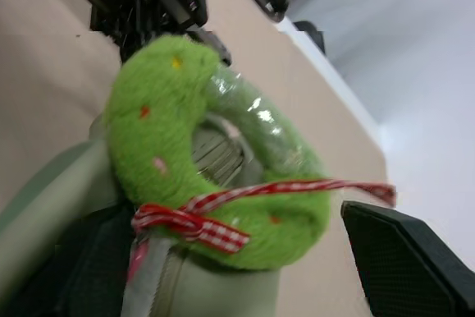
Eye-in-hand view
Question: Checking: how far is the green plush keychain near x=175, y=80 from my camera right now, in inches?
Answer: around 3.8 in

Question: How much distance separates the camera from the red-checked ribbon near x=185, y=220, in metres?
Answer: around 0.093 m

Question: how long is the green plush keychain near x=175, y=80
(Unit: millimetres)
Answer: around 80 mm

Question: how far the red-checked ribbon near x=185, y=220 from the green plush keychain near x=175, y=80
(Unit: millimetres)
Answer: around 41 mm

